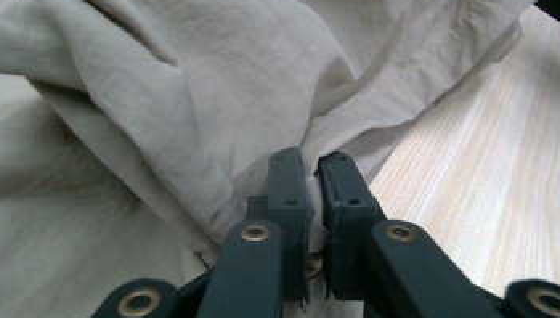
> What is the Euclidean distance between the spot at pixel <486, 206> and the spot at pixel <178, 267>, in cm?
15.7 cm
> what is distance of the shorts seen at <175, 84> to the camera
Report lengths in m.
0.091 m
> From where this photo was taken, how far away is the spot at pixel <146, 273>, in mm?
98 mm
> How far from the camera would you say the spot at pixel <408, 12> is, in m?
0.172 m
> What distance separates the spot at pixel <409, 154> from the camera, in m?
0.183 m
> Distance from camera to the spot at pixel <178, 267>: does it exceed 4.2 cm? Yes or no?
yes
